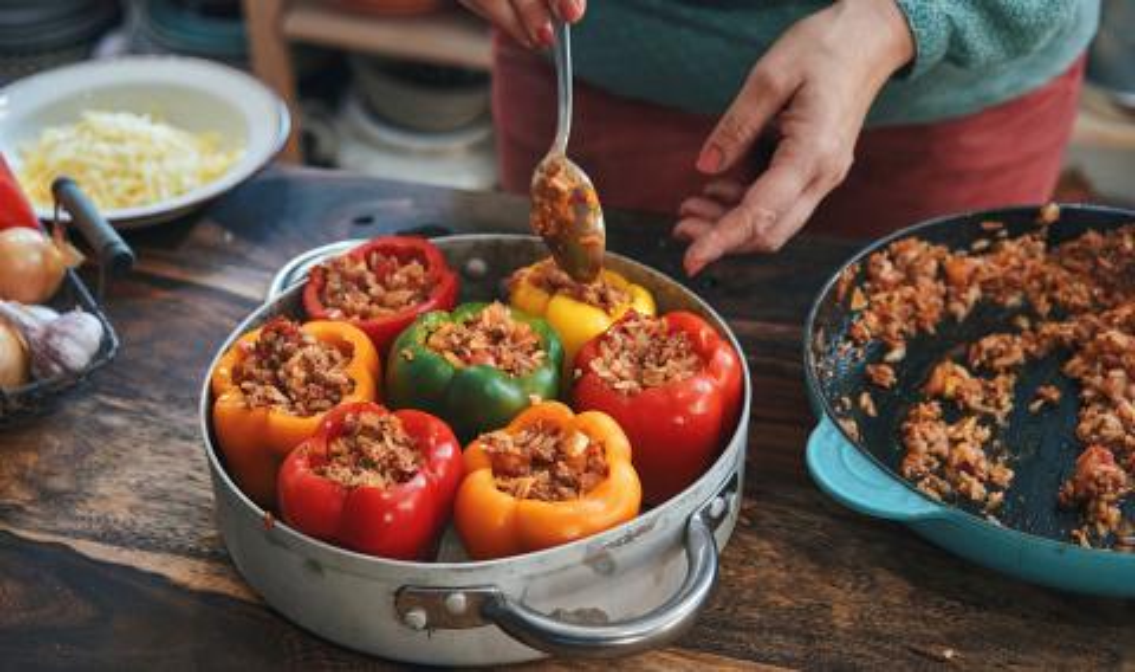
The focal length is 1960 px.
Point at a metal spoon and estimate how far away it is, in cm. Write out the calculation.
Location: (568, 188)
Edge pixels: (556, 24), (578, 280)
Apparent size = √((578 − 556)² + (280 − 24)²) = 257 px
Actual size ≈ 14.4 cm
Distance = focal length × actual size ÷ apparent size = 1960 × 14.4 ÷ 257 = 109.8 cm
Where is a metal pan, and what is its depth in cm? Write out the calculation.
Location: (509, 590)
Edge pixels: (230, 552), (731, 528)
Apparent size = √((731 − 230)² + (552 − 528)²) = 502 px
Actual size ≈ 24.0 cm
Distance = focal length × actual size ÷ apparent size = 1960 × 24.0 ÷ 502 = 93.7 cm
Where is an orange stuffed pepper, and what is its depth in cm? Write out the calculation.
Location: (284, 393)
Edge pixels: (225, 460), (348, 325)
Apparent size = √((348 − 225)² + (460 − 325)²) = 183 px
Actual size ≈ 9.4 cm
Distance = focal length × actual size ÷ apparent size = 1960 × 9.4 ÷ 183 = 100.7 cm
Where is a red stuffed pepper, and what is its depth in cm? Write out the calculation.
Location: (663, 393)
Edge pixels: (630, 315), (698, 476)
Apparent size = √((698 − 630)² + (476 − 315)²) = 175 px
Actual size ≈ 9.1 cm
Distance = focal length × actual size ÷ apparent size = 1960 × 9.1 ÷ 175 = 101.9 cm
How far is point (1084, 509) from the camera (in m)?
1.038
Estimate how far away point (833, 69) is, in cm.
114.2
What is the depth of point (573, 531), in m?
0.934
